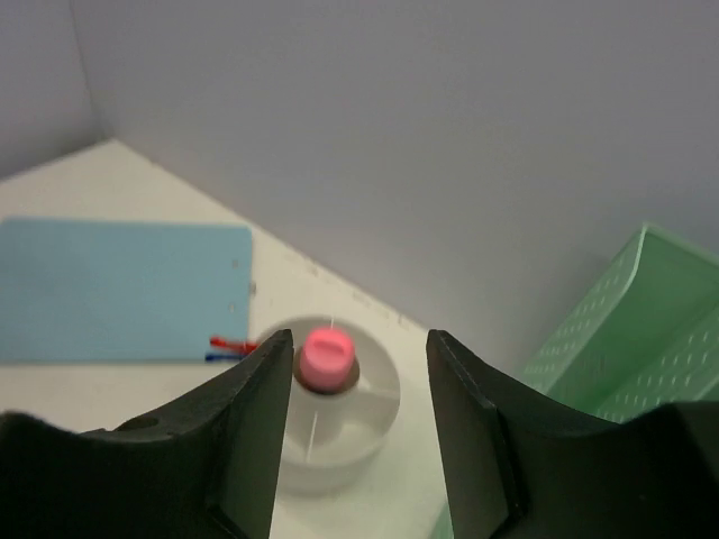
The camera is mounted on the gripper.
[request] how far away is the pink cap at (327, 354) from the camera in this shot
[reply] ~34.4 cm
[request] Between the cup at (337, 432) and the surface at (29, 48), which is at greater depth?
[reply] the surface at (29, 48)
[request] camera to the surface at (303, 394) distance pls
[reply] ~35.9 cm
